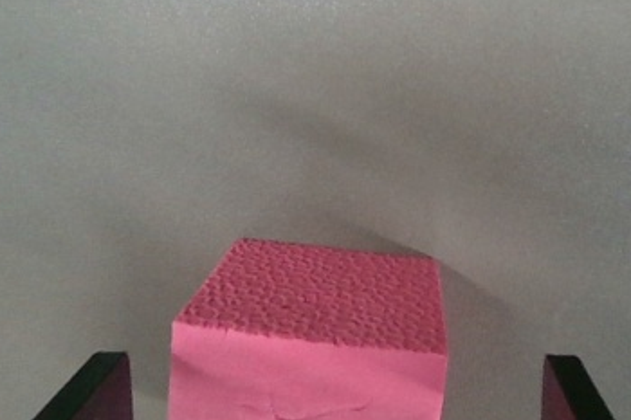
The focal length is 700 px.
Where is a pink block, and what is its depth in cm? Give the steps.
Position in the image: (309, 348)
Edges: (171, 395), (441, 410)
Size in pixels = √((441 − 171)² + (410 − 395)²) = 270 px
Actual size ≈ 5.9 cm
Distance from the camera = focal length × actual size ÷ size in pixels = 700 × 5.9 ÷ 270 = 15.3 cm
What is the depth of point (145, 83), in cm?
20.1
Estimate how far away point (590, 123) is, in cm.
19.9
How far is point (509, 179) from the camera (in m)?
0.202
